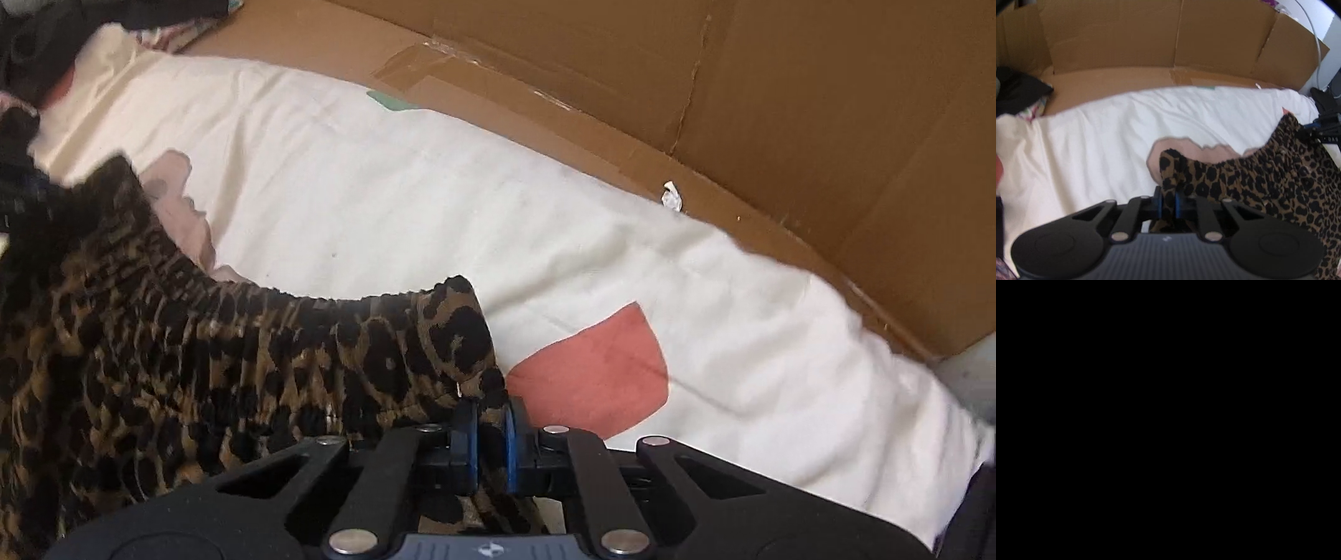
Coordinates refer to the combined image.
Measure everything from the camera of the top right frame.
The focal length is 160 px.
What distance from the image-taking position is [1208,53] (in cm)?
30.3

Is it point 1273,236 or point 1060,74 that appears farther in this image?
point 1060,74

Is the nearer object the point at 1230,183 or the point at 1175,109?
the point at 1230,183

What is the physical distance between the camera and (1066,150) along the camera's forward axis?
0.18m

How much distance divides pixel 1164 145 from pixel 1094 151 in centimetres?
9.1

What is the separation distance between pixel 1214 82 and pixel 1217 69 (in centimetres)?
4.8

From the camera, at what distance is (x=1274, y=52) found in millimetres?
274

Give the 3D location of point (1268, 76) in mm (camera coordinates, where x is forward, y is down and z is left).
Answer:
(348, -209, -286)

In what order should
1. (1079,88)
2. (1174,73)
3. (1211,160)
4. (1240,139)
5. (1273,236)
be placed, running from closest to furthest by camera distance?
(1273,236)
(1211,160)
(1240,139)
(1079,88)
(1174,73)

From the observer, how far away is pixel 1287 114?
252 mm

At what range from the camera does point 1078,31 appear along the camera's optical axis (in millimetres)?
222

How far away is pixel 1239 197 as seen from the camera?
160 millimetres

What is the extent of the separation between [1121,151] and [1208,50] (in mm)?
291

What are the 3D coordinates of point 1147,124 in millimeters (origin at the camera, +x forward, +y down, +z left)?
(219, -37, 29)

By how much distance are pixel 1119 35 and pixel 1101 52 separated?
57 mm

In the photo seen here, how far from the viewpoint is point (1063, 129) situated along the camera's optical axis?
0.19 meters

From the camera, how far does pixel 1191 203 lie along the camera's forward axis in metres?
0.10
